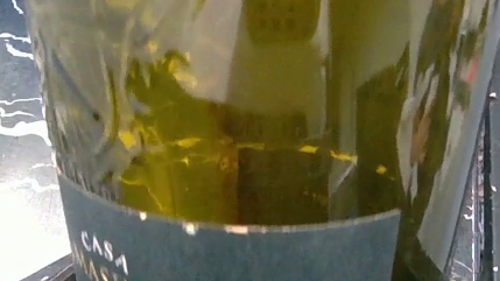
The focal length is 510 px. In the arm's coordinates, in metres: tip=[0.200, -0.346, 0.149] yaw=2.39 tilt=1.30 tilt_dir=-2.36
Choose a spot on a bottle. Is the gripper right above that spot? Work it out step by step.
Bottle: pixel (262, 41)
Spot straight below the gripper: (247, 257)
Gap right in the image ≈ -0.009 m, ignoring height (the point only appears right of the landing spot because of the viewpoint)
Gap up in the image ≈ -0.003 m
Image right, in the arm's axes = (cos(yaw), sin(yaw)) = (cos(2.39), sin(2.39)) = (-0.731, 0.683)
Image up, in the arm's axes = (-sin(yaw), cos(yaw)) = (-0.683, -0.731)
Move = gap right · image right + gap up · image up = -0.009 · (-0.731, 0.683) + (-0.003) · (-0.683, -0.731) = (0.009, -0.004) m
Target = tip + move = (0.200, -0.346) + (0.009, -0.004) = (0.209, -0.350) m
Distance to move = √(0.009² + (-0.004)²) = 0.010 m
Lined up (within 0.02 m)? 0.010 < 0.02, so yes
